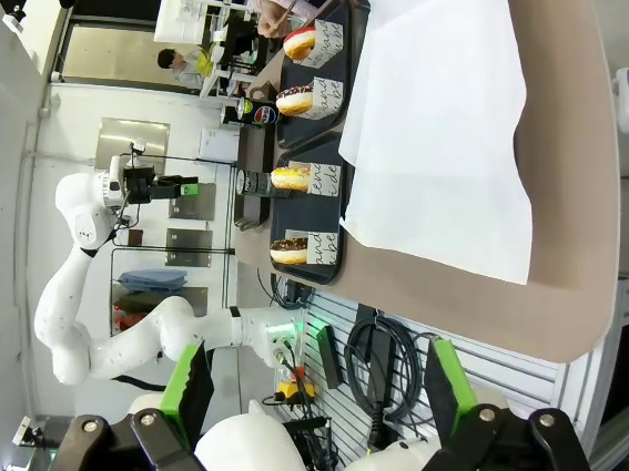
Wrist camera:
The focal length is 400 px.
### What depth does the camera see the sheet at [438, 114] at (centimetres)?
41.7 centimeters.

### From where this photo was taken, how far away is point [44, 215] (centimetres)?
354.1 centimeters.

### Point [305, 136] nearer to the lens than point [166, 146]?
Yes.

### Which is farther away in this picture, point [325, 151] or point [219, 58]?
Point [219, 58].

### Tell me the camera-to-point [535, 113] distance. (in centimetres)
32.5 centimeters.

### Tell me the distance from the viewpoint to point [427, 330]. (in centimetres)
64.5 centimeters.

